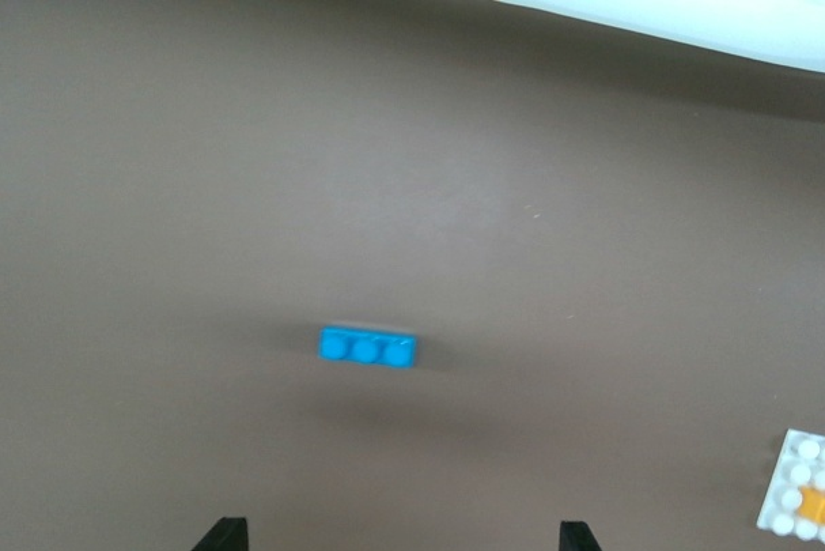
Seen from the camera, the block at x=355, y=346 lies at a depth of 536mm.
The left/right displacement of the block at x=355, y=346 relative to the tool tip is 75mm left.
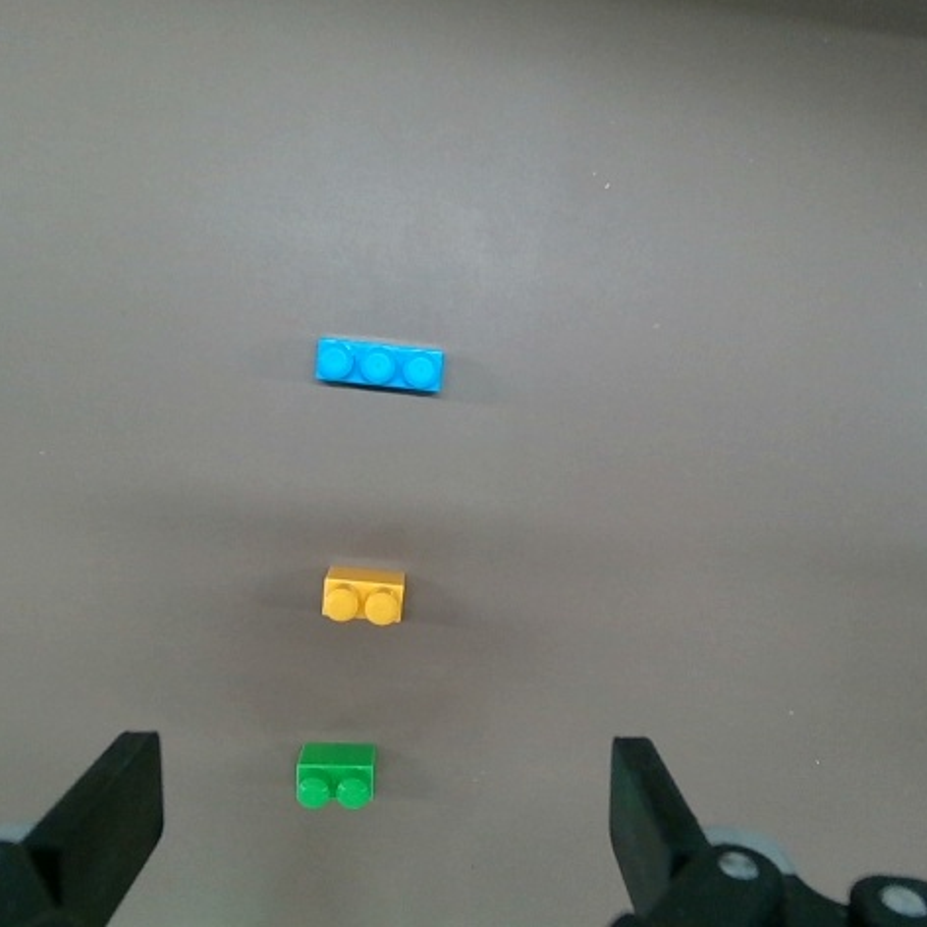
Seen from the camera, the block at x=350, y=362 lies at a depth of 566mm.
The left/right displacement of the block at x=350, y=362 relative to the tool tip is 55mm left.
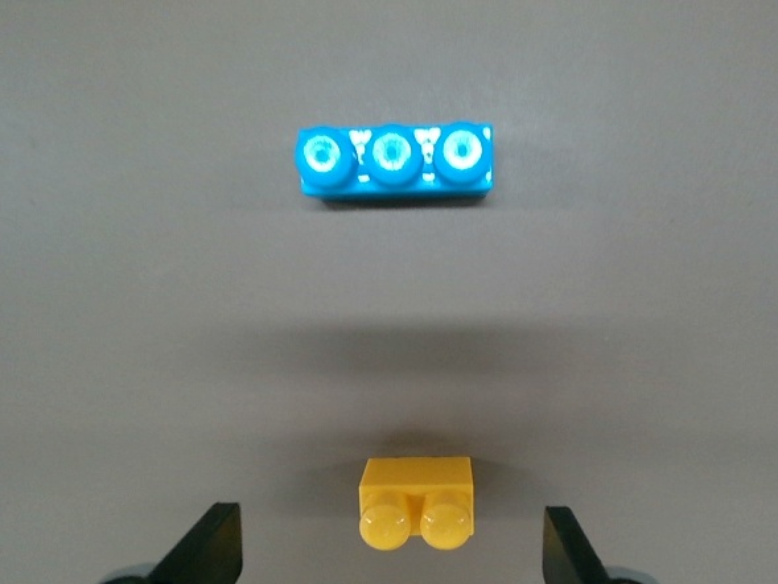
Seen from the camera, the blue three-stud brick at x=386, y=161 lies at a depth of 233mm.
The left/right displacement of the blue three-stud brick at x=386, y=161 relative to the tool tip is 8mm left.
